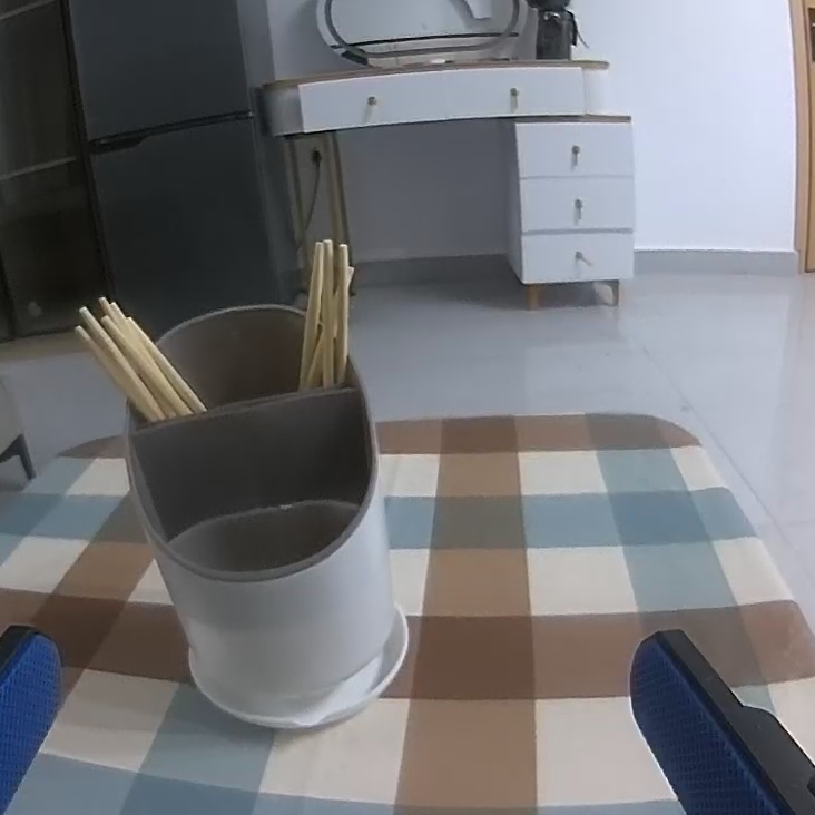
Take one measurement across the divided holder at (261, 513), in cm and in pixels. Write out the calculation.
Actual size ≈ 20.3 cm
Edge pixels: (228, 309), (297, 727)
Size in the image = √((297 − 228)² + (727 − 309)²) = 424 px
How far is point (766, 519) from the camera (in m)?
0.956
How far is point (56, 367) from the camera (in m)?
1.961
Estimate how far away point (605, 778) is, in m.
0.265
